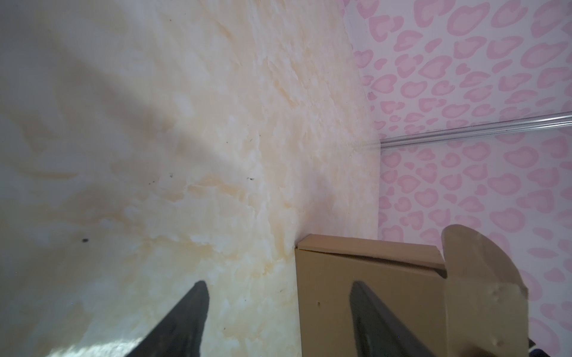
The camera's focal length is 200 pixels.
The gap from the gripper tips to the cardboard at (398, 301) is around 16 cm.
The side-to-side move that centers the gripper on the lid at (418, 254) is 14 cm right.
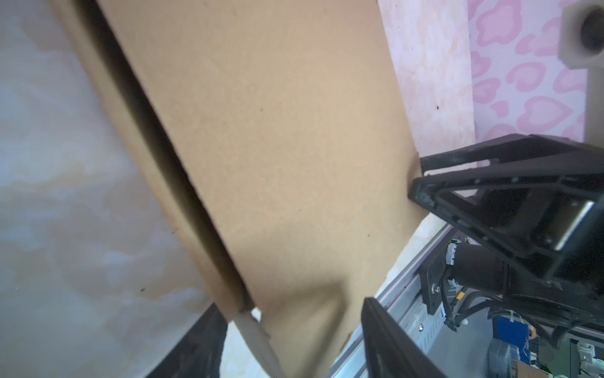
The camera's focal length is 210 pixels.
The gap from the gripper tips to the cardboard at (267, 80) is around 9 cm.
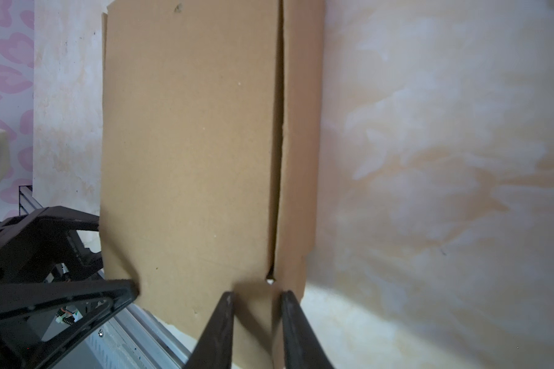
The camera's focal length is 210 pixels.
The gap from the gripper tips to the box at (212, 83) is around 10 cm.
